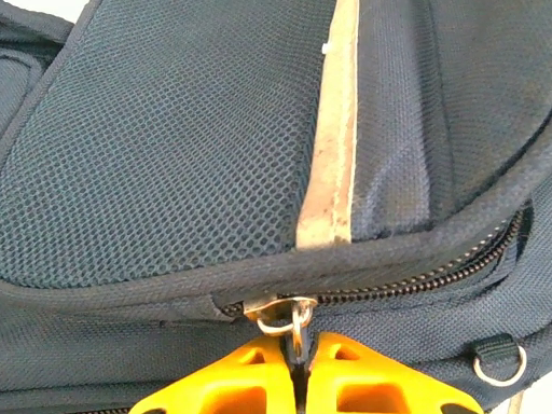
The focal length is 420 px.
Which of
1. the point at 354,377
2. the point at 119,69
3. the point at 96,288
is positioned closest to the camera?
the point at 354,377

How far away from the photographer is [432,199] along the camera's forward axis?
73mm

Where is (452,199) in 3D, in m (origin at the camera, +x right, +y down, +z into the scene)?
(0.031, -0.001, 0.072)

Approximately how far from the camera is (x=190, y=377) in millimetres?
74

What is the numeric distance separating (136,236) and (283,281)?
0.04m

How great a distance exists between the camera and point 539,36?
0.08 metres

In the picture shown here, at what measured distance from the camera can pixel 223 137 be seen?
10.5 centimetres

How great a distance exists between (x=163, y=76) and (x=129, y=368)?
9.6 cm

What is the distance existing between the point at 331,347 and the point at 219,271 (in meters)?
0.03

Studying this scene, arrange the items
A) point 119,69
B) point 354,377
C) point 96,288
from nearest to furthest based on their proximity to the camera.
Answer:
point 354,377, point 96,288, point 119,69

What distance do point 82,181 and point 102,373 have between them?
0.07 meters

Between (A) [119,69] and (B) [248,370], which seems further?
(A) [119,69]

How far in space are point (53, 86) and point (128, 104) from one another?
1.20 inches

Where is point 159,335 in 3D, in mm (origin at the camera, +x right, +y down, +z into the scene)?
(-39, 43, 141)

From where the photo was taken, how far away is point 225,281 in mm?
81

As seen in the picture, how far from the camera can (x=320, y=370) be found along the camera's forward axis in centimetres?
7.4

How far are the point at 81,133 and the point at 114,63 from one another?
1.19 inches

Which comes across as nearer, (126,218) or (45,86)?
(126,218)

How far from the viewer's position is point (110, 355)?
142 mm

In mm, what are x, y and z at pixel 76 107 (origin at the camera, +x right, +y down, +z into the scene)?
(-59, -30, 127)

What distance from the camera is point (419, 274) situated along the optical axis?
0.254ft

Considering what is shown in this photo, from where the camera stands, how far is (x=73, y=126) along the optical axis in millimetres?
122

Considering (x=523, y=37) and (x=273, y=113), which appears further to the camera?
(x=273, y=113)
